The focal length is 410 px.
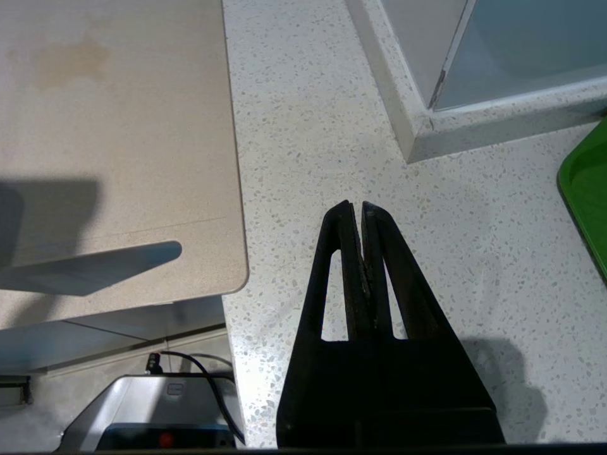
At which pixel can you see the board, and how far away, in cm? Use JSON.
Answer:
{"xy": [83, 145], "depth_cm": 39.1}

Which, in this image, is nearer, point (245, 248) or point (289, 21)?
point (245, 248)

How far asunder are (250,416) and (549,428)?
0.732 feet

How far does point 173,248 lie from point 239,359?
0.376 feet

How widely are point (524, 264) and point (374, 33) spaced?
9.56 inches

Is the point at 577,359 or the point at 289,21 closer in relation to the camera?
the point at 577,359

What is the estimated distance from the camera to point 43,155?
0.388 metres

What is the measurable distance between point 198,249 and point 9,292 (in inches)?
6.38

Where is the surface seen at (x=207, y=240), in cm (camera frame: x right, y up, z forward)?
(-8.3, -1.1, 35.8)

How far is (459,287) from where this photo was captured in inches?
13.11

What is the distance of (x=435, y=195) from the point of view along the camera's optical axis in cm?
36.1

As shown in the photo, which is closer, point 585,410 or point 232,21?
point 585,410

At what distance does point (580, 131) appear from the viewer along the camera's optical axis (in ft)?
1.241

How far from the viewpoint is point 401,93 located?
0.336 metres

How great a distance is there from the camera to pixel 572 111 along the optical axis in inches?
13.61

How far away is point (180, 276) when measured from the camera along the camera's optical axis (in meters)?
0.349

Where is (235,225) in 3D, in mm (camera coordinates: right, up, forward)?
(-59, 1, 361)

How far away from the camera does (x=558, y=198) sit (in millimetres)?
357
